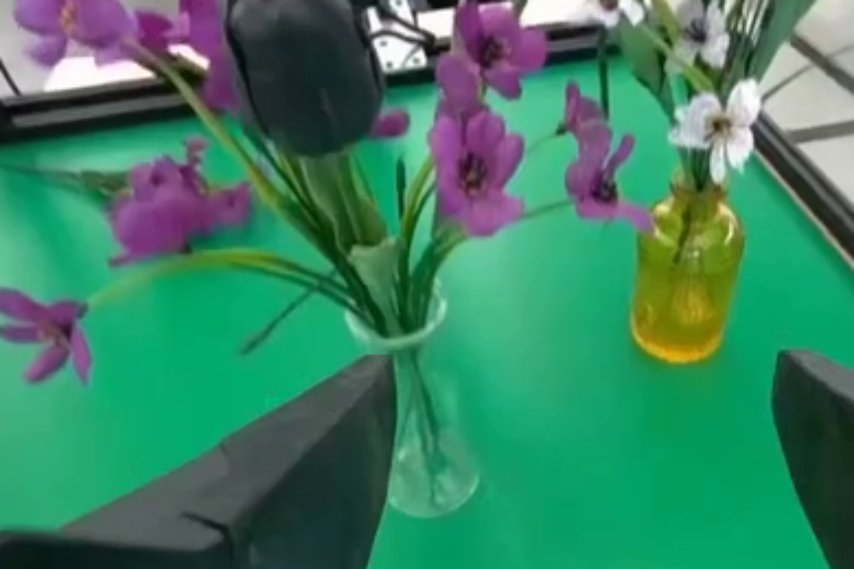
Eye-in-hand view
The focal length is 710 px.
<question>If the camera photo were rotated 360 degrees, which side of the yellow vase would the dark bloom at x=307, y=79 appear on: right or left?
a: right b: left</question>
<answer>b</answer>
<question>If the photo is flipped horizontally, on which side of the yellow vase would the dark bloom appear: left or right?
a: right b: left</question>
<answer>a</answer>
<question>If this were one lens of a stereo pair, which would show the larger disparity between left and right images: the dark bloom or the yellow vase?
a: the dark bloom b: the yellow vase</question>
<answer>a</answer>
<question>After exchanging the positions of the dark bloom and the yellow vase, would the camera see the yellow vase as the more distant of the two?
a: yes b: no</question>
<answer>b</answer>
